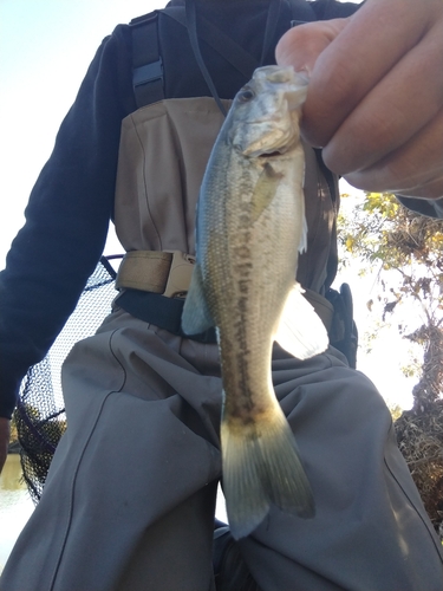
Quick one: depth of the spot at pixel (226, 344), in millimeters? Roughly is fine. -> roughly 716 millimeters
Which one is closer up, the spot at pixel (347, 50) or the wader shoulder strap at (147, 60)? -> the spot at pixel (347, 50)
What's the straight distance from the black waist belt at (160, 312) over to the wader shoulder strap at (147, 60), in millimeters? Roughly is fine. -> roughly 379 millimeters
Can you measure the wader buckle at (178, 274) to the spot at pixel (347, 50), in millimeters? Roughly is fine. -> roughly 362 millimeters
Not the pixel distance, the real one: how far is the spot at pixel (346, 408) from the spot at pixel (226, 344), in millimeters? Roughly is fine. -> roughly 193 millimeters
